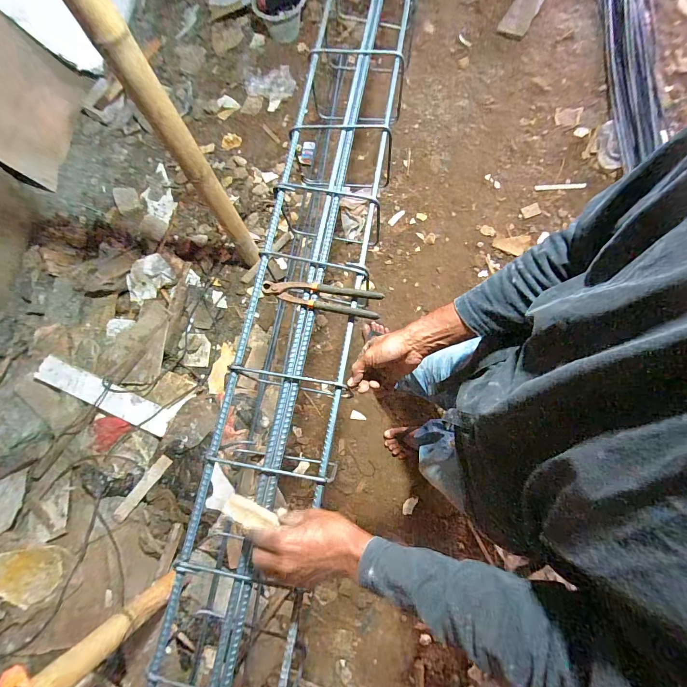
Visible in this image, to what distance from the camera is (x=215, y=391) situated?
1.381 meters

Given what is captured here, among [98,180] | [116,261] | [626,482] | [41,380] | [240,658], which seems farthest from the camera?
[98,180]

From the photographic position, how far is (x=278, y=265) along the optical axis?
57.05 inches

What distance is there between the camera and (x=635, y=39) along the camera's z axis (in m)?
1.444

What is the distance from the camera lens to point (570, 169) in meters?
1.383

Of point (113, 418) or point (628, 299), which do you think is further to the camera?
point (113, 418)

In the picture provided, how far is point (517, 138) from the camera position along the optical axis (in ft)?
4.747

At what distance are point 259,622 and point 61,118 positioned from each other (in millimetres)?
2352

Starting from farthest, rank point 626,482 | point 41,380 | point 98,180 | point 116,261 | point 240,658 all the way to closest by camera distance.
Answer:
point 98,180 → point 116,261 → point 41,380 → point 240,658 → point 626,482

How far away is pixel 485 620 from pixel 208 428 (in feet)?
3.811

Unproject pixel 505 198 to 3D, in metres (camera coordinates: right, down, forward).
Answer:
(0.682, -0.613, 1.408)

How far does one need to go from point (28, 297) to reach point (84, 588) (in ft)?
4.084

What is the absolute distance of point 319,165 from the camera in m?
1.564

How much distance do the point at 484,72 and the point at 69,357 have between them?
2.200 meters

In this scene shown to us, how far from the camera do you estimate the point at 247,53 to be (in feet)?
5.765

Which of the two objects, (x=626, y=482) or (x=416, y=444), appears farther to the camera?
(x=416, y=444)

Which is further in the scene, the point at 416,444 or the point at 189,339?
the point at 189,339

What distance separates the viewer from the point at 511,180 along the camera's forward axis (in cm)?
141.8

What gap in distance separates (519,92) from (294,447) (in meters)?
1.814

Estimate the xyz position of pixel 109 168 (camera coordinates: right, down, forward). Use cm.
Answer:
(-116.0, -86.8, 165.9)

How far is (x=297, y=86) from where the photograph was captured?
5.349ft

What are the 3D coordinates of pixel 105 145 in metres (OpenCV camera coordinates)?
(-1.190, -0.992, 1.674)

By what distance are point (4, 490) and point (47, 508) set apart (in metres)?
0.182
